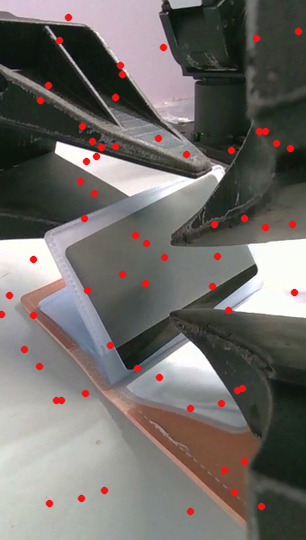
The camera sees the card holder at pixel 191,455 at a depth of 5.0 inches.
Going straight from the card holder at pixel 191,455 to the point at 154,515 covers 0.9 inches.
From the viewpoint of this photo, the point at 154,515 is 4.4 inches away.
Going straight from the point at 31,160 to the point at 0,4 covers 19.8 inches.
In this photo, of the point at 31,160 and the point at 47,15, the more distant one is the point at 47,15.
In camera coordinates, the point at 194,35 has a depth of 14.0 inches.
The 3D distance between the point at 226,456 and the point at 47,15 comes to 25.5 inches.
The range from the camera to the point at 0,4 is 20.9 inches.
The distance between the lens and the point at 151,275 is 6.2 inches.
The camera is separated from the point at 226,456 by 5.0 inches.
